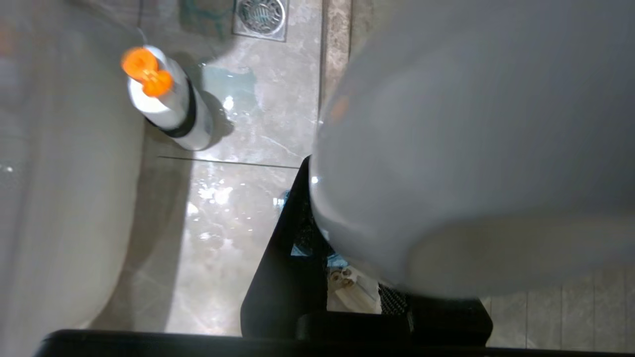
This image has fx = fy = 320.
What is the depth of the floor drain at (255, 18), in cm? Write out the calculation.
Actual size ≈ 10.0 cm
Edge pixels: (234, 17), (286, 21)
Size in pixels = √((286 − 234)² + (21 − 17)²) = 52 px
Depth = focal length × actual size ÷ size in pixels = 320 × 10.0 ÷ 52 = 61.5 cm
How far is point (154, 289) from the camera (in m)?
0.542
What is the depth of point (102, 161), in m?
0.450
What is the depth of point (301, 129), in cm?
61.2
